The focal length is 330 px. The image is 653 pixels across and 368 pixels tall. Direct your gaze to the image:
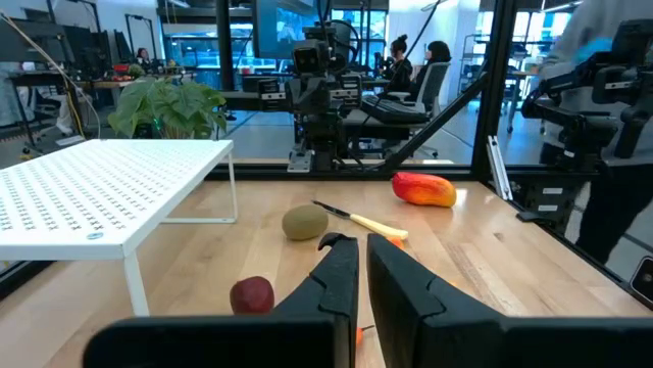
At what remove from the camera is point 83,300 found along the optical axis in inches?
14.47

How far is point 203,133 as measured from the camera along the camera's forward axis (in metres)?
0.604

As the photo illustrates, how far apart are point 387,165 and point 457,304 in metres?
0.715

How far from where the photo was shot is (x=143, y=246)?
1.562 ft

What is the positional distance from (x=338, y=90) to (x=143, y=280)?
1.363 feet

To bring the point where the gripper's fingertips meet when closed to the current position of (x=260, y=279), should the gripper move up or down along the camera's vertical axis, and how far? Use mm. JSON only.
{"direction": "down", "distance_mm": 77}

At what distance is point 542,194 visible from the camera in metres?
0.777

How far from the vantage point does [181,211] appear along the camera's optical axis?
23.38 inches

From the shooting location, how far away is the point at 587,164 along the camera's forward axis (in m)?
0.765

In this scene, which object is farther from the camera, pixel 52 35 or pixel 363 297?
pixel 52 35

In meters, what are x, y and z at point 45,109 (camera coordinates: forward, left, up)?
(4.230, 3.675, 1.005)

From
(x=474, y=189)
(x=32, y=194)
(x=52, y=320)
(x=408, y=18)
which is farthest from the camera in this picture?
(x=408, y=18)

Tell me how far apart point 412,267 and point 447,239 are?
464 millimetres

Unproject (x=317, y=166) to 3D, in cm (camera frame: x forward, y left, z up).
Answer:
(76.5, 2.6, 4.9)

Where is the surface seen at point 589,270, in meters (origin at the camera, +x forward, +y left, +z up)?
(0.432, -0.344, -0.109)

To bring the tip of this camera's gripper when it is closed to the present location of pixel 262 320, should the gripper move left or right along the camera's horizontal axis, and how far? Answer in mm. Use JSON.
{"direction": "left", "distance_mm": 17}

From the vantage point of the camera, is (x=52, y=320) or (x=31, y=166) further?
(x=31, y=166)

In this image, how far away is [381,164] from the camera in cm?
77.3

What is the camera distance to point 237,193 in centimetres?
67.4

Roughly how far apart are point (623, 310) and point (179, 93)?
0.693 metres

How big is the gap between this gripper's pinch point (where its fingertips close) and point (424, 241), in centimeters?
42.0

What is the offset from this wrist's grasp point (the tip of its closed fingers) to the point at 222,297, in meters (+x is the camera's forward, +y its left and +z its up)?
(0.265, 0.131, -0.106)

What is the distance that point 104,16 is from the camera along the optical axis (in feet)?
14.709

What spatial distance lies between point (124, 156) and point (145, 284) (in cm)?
16.4

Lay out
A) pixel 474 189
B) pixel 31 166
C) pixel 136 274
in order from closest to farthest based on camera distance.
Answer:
pixel 136 274 < pixel 31 166 < pixel 474 189

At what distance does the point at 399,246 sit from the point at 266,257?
0.631 feet
